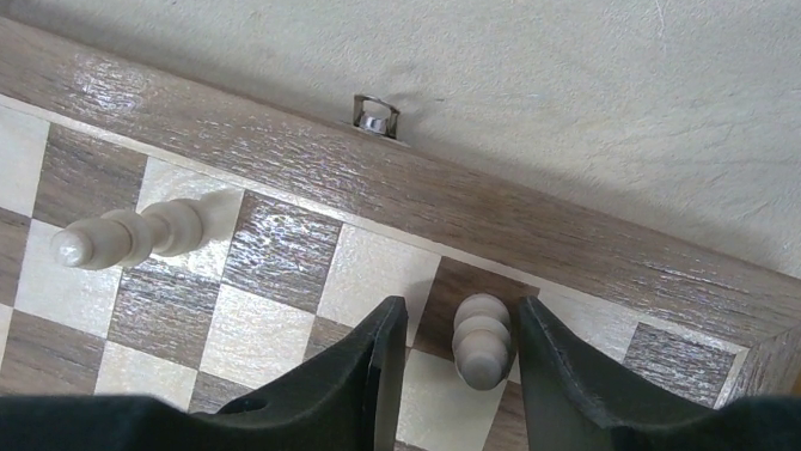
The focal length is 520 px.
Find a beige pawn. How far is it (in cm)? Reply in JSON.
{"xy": [109, 239], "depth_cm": 12.0}
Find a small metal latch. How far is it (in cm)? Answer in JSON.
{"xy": [380, 126], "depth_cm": 15.8}
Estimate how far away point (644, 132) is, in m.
0.169
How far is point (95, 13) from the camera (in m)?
0.171
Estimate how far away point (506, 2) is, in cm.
16.5
